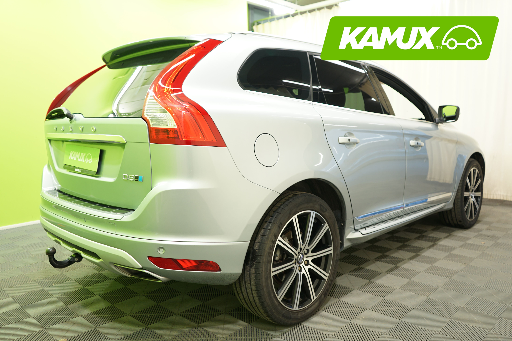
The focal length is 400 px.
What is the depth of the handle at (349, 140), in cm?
240.7
